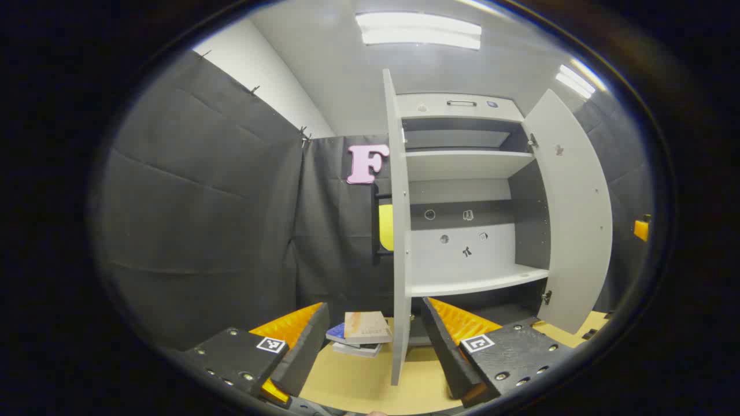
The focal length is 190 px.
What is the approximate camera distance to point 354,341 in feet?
1.748

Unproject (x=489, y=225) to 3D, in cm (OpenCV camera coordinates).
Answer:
(49.8, 7.7, 67.1)

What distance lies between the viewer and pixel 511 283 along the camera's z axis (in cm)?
36.9

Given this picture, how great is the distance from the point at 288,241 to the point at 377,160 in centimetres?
82.0

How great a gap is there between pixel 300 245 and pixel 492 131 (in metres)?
1.259

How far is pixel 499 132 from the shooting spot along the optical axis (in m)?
0.577

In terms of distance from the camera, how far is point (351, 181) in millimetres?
1175

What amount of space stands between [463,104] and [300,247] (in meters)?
1.219

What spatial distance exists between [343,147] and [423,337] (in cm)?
129.7

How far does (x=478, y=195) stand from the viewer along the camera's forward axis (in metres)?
0.708

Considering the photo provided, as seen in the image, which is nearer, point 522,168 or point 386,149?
point 522,168

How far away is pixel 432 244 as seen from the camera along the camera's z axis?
28.10 inches

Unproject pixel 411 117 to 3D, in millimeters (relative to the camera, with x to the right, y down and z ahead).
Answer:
(148, -386, 600)

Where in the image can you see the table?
(347, 381)

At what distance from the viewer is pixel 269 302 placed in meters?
0.784

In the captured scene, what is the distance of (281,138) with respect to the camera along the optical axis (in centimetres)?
106.4

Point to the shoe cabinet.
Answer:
[462, 167]

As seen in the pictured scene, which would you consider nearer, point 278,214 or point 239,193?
point 239,193
